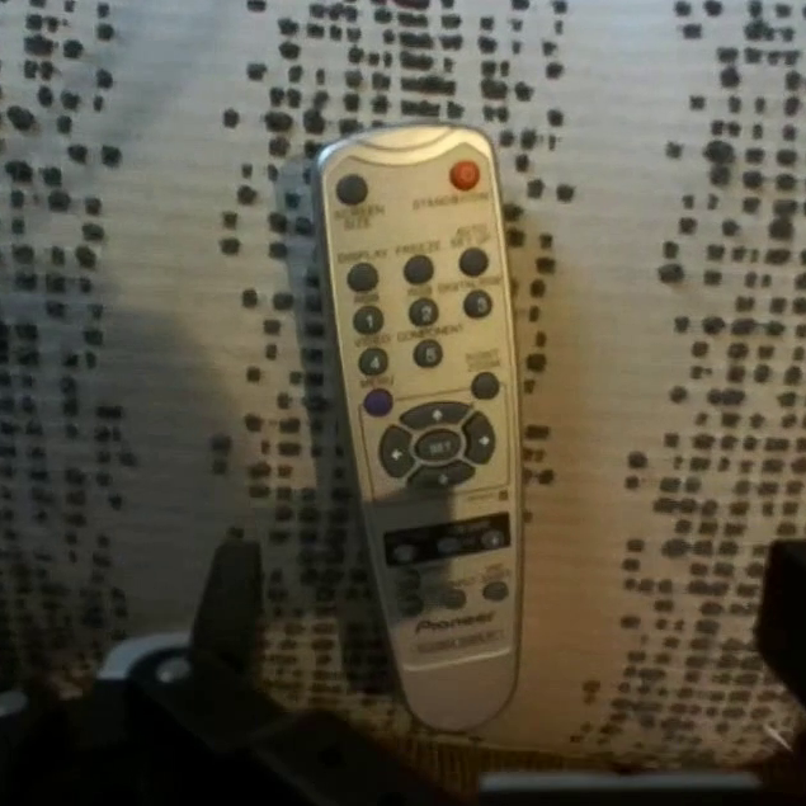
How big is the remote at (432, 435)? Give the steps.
Physical size ≈ 17.6 cm
Opposite edges: (401, 126), (462, 729)
Apparent size = √((462 − 401)² + (729 − 126)²) = 606 px
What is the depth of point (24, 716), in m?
0.104
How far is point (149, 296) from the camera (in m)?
0.246
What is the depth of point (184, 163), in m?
0.242
